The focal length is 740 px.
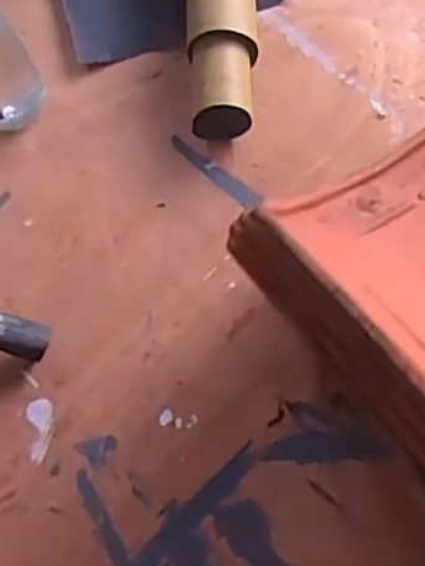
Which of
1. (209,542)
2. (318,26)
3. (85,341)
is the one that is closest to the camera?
(209,542)

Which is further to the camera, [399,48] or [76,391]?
[399,48]

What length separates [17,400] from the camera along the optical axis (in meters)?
0.571

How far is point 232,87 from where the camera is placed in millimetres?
593

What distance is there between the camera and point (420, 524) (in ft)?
1.634

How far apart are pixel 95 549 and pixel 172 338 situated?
0.483ft

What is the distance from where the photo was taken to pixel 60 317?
1.918 feet

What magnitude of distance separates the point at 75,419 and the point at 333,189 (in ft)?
0.826

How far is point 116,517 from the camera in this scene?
0.532 m

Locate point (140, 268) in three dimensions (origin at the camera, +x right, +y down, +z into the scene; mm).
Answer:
(-55, -13, 594)

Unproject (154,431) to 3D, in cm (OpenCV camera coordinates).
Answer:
(-3.9, 10.2, 54.6)

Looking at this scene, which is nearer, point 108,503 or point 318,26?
point 108,503

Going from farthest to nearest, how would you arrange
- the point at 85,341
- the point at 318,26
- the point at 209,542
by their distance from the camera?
1. the point at 318,26
2. the point at 85,341
3. the point at 209,542

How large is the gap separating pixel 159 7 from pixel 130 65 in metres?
0.067

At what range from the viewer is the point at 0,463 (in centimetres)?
55.6

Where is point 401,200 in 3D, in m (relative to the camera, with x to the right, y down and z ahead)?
(0.118, -0.051, 0.454)

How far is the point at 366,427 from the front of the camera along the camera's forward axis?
522 mm

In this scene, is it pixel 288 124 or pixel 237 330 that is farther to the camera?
pixel 288 124

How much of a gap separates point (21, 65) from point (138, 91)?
10.0cm

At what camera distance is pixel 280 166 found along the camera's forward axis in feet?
1.969

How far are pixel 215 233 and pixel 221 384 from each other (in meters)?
0.120

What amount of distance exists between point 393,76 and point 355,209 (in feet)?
0.768

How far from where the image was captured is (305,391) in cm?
53.9
